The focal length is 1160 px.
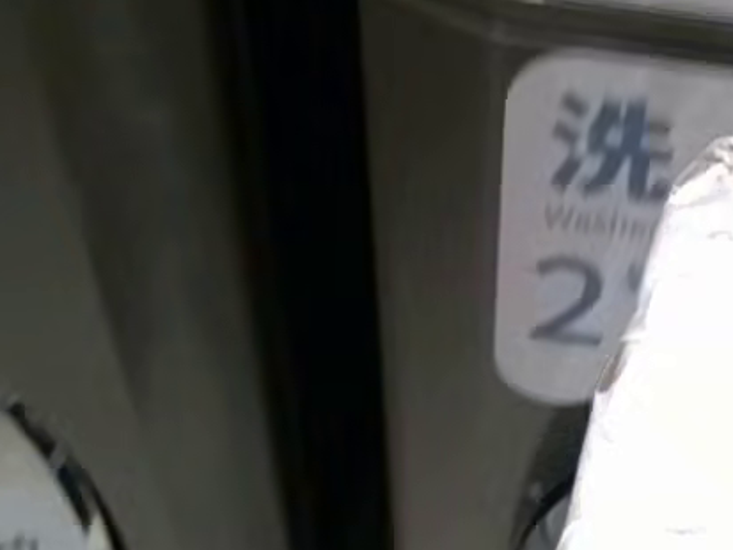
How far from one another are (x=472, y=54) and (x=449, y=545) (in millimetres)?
265

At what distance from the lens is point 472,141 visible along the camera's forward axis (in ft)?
1.188

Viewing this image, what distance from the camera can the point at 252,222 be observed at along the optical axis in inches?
18.13

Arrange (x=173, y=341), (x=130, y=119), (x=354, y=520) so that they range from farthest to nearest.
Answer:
(x=354, y=520) → (x=173, y=341) → (x=130, y=119)

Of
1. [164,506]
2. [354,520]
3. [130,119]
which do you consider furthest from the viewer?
[354,520]

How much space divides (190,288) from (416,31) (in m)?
0.161

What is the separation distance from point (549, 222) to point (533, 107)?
45 mm

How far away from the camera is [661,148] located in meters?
0.344

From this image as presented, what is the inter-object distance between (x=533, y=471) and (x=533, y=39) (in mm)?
203

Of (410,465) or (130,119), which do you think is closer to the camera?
(130,119)

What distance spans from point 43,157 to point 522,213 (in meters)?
0.156

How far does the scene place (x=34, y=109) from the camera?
39.3 cm

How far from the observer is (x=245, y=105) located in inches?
16.87

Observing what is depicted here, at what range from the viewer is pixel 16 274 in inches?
17.60

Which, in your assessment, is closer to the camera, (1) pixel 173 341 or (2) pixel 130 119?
(2) pixel 130 119

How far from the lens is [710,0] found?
12.05 inches

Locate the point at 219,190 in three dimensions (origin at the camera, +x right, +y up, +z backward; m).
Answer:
(-0.050, 0.030, -0.437)

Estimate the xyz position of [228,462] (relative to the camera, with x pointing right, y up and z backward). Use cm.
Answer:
(-5.8, -8.2, -53.7)

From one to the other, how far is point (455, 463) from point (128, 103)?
194 mm

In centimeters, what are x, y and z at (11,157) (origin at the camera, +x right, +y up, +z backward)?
(-11.0, 3.8, -40.8)

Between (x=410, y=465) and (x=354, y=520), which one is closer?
(x=410, y=465)

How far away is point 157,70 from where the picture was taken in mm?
394

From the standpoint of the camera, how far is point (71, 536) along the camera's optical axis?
55.6cm
